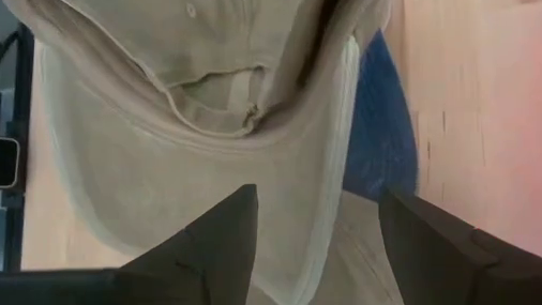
Input: the camera and point <151, 81> more than 0.3 m apart?
Output: No
Input: How far does point <34, 239> lie from the point of view of this shot? Round it. Use a full sentence.
Output: From the viewpoint of this photo, point <34, 239> is 0.32 m away.
Input: Looking at this photo, what's the depth of point <17, 234>? Round it. Use a full sentence.
Output: The distance between the lens and point <17, 234> is 0.32 m.
